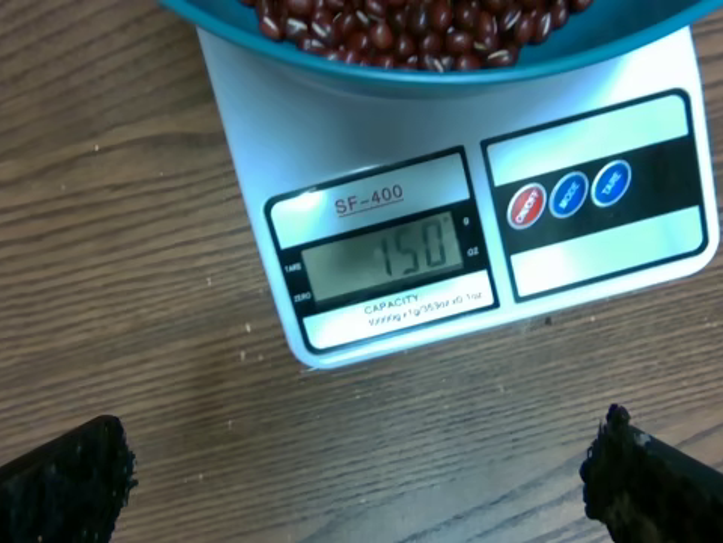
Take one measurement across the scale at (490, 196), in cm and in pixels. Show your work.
Real span ≈ 15.2 cm
Edges: (246, 204), (700, 91)
Span in pixels = √((700 - 246)² + (204 - 91)²) = 468 px
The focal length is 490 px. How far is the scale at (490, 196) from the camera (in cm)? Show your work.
Distance from the camera = focal length · real span / span in pixels = 490 · 15.2 / 468 = 15.9 cm
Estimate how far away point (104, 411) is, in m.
0.188
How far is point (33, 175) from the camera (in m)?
0.183
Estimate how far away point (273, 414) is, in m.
0.187
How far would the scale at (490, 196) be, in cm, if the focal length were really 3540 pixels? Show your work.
Distance from the camera = focal length · real span / span in pixels = 3540 · 15.2 / 468 = 115.0 cm
